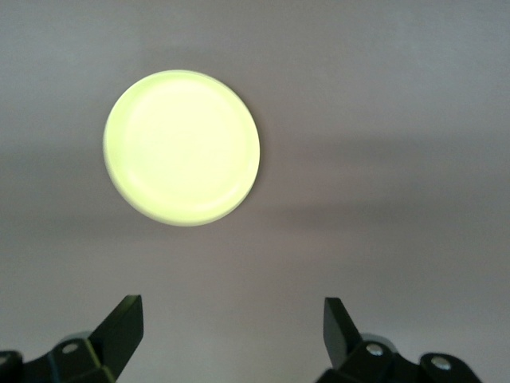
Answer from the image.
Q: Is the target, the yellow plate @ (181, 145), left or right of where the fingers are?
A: Left, judging by the image.
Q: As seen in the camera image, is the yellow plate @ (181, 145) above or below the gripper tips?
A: The yellow plate @ (181, 145) appears above the gripper tips in the camera image.
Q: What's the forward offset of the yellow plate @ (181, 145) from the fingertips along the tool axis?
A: I'd say 9.1 in.
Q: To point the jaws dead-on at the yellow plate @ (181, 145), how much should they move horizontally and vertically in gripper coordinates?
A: Move the gripper 3.2 in left and 3.6 in up.
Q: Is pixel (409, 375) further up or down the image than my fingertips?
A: Pixel (409, 375) is further down in the image.
